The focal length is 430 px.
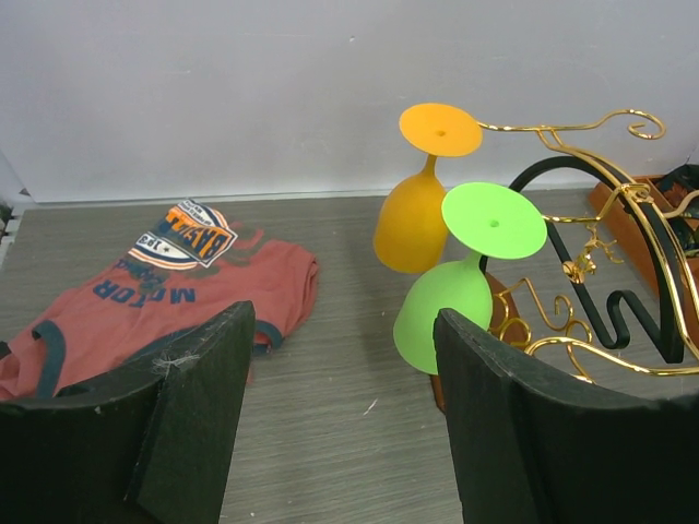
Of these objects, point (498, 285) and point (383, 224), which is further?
point (498, 285)

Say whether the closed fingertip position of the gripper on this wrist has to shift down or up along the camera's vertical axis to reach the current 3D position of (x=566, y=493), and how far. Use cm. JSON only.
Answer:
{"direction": "down", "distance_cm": 1.8}

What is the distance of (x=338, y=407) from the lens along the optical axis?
477 mm

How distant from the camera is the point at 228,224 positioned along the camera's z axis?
59.3 centimetres

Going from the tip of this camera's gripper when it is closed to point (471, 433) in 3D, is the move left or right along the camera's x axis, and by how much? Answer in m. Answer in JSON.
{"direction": "right", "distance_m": 0.032}

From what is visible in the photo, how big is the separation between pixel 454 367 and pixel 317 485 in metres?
0.371

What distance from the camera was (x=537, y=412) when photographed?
2.71 inches

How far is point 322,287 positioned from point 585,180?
52.0 cm

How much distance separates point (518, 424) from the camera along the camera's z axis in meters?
0.076

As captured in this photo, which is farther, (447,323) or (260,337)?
(260,337)

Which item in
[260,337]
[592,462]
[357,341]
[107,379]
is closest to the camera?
[592,462]

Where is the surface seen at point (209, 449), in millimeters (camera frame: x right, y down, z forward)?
(-34, 45, 102)

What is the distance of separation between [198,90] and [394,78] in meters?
0.247

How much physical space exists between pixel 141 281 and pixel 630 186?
51.6cm

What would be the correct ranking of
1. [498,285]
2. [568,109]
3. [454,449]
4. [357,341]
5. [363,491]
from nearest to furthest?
[454,449] < [363,491] < [357,341] < [498,285] < [568,109]

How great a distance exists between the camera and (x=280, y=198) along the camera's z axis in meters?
0.655

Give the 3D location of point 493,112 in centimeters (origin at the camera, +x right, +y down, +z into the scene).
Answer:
(21.0, -22.1, 62.4)

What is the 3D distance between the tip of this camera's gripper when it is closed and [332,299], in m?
0.411

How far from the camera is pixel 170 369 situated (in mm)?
86

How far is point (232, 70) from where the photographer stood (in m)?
0.507

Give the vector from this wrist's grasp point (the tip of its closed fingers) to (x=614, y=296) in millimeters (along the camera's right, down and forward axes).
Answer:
(199, 7, 167)

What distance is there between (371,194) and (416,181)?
0.261m

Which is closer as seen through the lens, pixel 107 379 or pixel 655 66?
pixel 107 379

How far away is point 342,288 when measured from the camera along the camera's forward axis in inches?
22.49

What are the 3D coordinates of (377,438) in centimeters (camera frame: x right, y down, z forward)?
(3.0, 18.9, 46.3)

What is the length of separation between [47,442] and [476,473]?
3.42 inches

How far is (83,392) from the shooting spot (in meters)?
0.071
